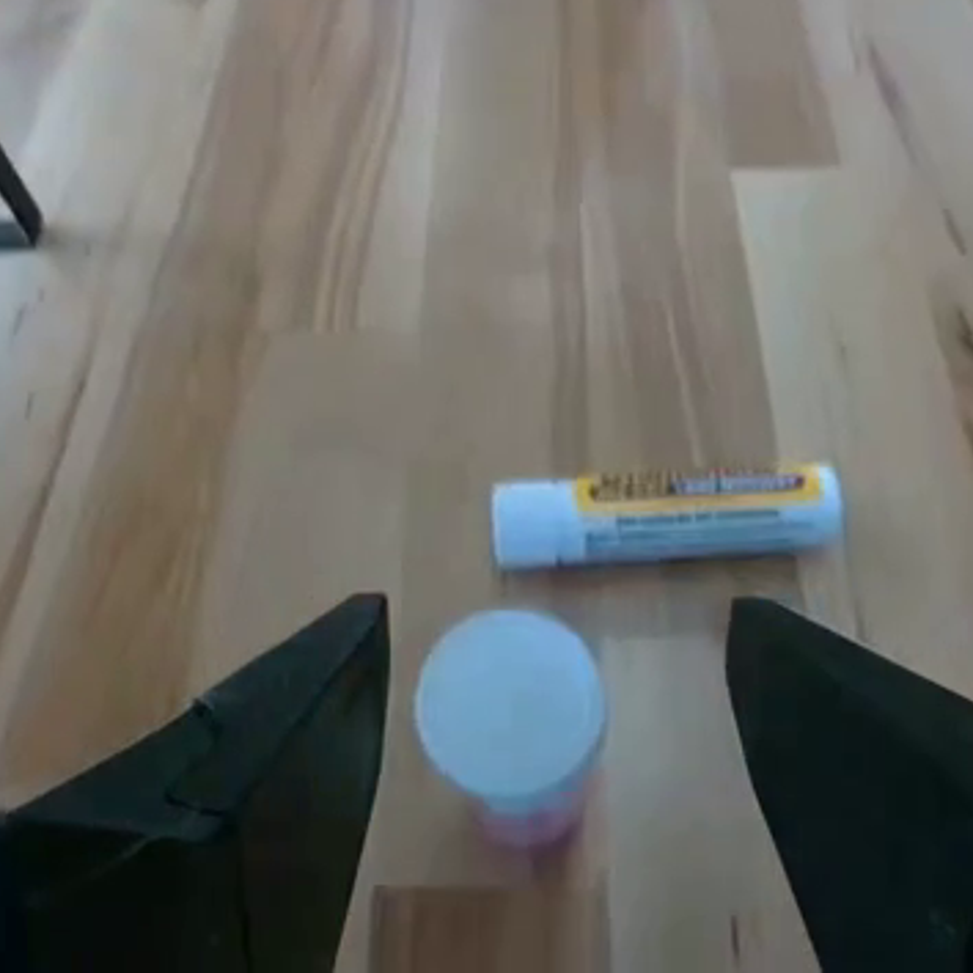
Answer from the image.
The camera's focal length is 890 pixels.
- If the white tube-shaped bottle at (669, 515) is ranked as less distant from the camera than the pink medicine bottle at (509, 724), is that ranking correct or wrong?
(a) wrong (b) correct
- (a)
- Which way must the camera pan, left or right, for the white tube-shaped bottle at (669, 515) to arrive at the middle of the frame?
(a) right (b) left
- (a)
- Using a camera frame where z increases straight out from the lens, is the z value of the white tube-shaped bottle at (669, 515) larger than that of the pink medicine bottle at (509, 724)?
(a) yes (b) no
- (a)
- If a wiper moved leftward across the whole photo, which would it pass later, the pink medicine bottle at (509, 724) or the white tube-shaped bottle at (669, 515)?
(a) the pink medicine bottle (b) the white tube-shaped bottle
- (a)
